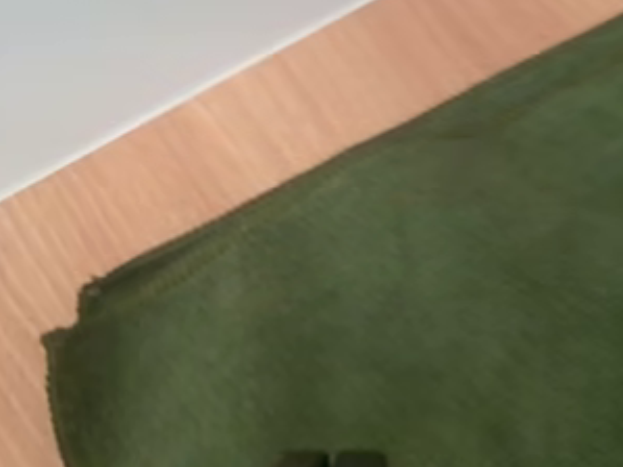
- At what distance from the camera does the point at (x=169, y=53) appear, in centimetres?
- approx. 26.2cm
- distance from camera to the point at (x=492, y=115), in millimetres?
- approx. 249mm
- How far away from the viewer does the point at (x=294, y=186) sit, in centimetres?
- approx. 25.3cm
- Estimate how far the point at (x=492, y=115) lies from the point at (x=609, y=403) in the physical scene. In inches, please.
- approx. 3.8in
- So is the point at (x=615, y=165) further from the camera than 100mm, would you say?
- yes
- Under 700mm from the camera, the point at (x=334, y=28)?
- yes
